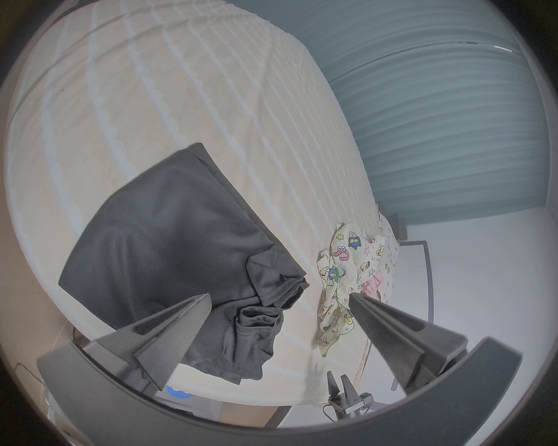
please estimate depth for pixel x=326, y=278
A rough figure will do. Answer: 36 cm.
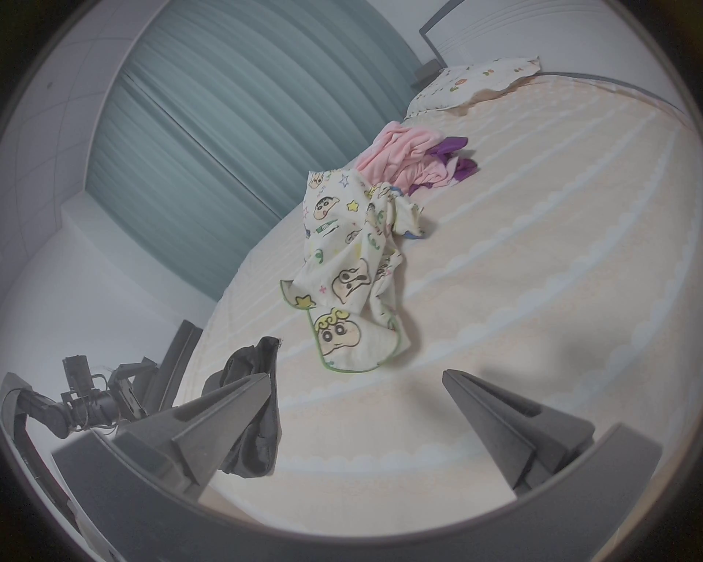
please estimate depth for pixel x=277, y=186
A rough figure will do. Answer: 143 cm.
